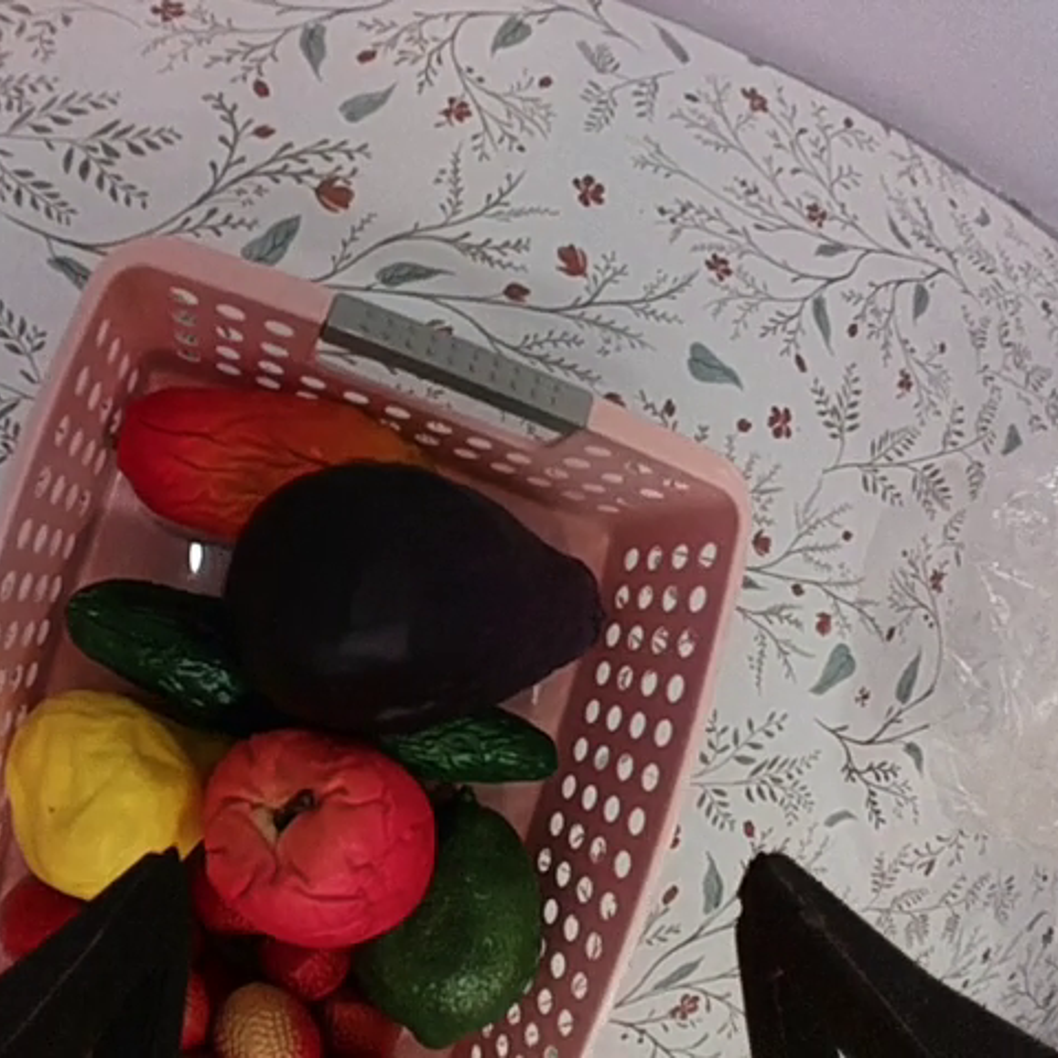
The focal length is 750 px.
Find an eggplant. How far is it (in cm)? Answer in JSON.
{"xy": [393, 605], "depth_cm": 17.5}
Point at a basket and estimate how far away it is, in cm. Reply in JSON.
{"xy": [613, 490], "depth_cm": 25.9}
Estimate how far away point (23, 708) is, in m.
0.208
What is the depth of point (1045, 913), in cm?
39.1
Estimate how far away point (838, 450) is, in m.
0.348
